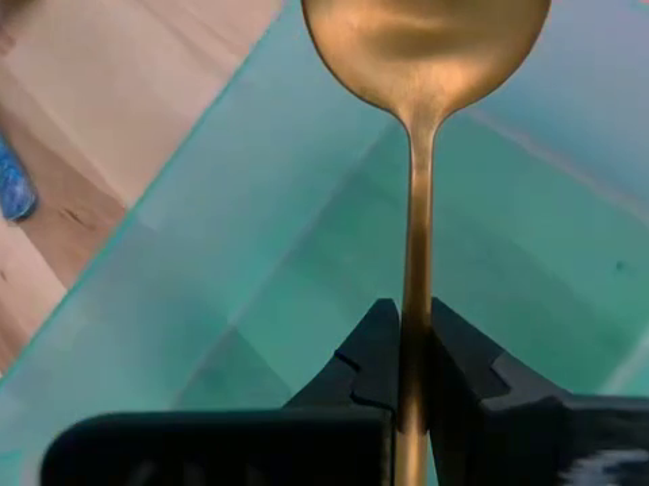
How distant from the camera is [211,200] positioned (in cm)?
18.0

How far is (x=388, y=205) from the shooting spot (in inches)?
6.09

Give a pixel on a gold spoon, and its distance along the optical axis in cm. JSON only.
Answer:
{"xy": [418, 81], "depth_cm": 9.6}

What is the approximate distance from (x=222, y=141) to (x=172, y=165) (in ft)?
0.08

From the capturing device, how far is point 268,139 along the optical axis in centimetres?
17.7

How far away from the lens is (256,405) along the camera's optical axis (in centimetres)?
15.8

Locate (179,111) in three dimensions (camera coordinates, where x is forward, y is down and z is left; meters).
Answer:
(0.193, -0.056, 0.061)

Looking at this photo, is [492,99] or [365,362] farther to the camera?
[492,99]

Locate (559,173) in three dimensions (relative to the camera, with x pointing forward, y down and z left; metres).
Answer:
(0.139, -0.023, -0.078)

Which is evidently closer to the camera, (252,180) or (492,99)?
(492,99)

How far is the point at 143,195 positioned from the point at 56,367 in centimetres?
7.9

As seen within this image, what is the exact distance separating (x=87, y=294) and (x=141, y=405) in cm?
5.2

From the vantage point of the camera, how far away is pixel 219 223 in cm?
17.6

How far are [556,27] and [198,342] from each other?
0.17m

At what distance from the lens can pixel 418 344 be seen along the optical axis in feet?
0.28

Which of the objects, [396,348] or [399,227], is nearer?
[396,348]

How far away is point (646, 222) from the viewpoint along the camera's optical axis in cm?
12.8

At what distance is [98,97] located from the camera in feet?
0.68
